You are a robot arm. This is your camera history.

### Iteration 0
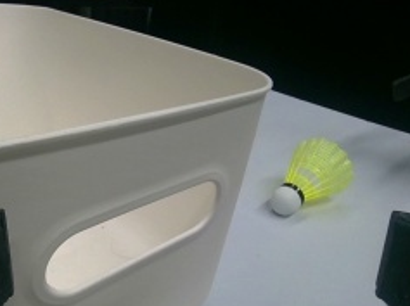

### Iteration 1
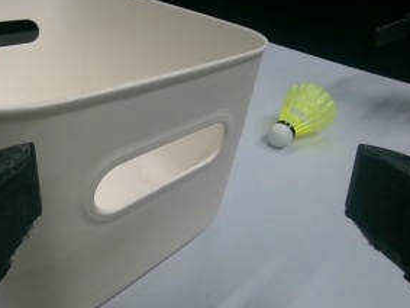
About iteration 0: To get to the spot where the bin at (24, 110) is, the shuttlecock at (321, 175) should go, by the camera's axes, 27.7 centimeters left, 6.0 centimeters up and 0.9 centimeters back.
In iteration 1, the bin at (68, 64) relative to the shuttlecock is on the left.
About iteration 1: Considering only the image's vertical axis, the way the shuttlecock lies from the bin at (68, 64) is down.
